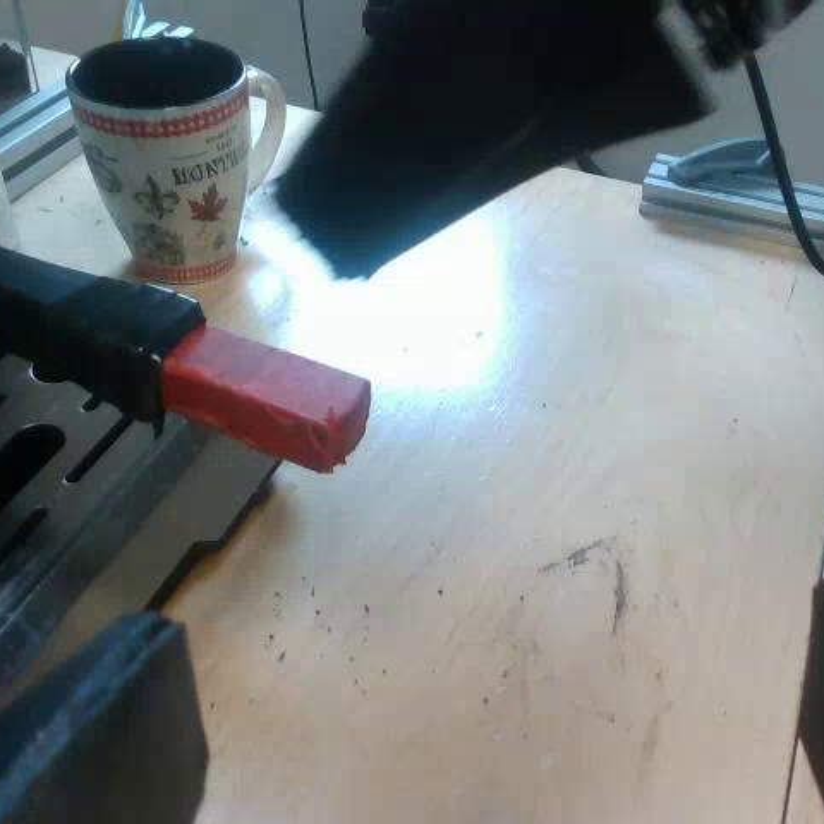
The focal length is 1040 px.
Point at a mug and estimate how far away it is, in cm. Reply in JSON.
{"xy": [169, 155], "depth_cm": 47.4}
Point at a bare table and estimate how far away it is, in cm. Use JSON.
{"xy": [589, 515], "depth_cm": 42.5}
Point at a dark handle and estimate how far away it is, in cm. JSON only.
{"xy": [31, 309], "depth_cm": 25.0}
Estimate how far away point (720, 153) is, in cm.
59.4
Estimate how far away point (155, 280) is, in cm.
53.7
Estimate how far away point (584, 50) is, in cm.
17.6
